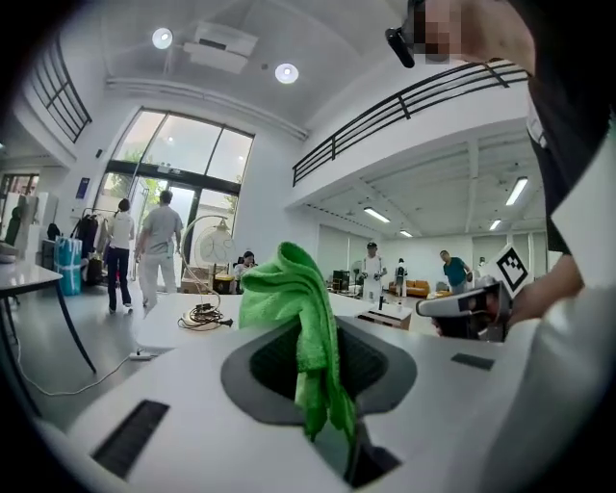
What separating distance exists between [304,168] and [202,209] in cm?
281.9

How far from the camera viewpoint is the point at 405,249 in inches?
249.49

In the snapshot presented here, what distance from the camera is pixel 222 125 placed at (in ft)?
10.104

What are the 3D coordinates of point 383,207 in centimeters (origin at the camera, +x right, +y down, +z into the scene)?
(211.3, -109.2, 391.8)

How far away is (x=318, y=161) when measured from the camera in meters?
3.230

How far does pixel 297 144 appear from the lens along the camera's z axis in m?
4.222

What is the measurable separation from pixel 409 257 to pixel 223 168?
26.254 feet

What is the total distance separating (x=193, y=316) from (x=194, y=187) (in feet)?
12.058

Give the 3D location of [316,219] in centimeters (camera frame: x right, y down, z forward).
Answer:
(16.9, -82.6, 458.3)

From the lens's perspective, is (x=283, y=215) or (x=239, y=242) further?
(x=283, y=215)

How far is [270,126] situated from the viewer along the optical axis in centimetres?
354.3

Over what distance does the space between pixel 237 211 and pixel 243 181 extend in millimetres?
817

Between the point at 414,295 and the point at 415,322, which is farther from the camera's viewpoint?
the point at 414,295

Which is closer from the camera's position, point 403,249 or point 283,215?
point 283,215

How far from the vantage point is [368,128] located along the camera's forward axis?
82.46 inches

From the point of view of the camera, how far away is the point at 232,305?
705 millimetres

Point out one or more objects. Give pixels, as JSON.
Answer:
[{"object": "green cloth", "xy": [294, 298]}]

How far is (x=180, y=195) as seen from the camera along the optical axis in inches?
102.20
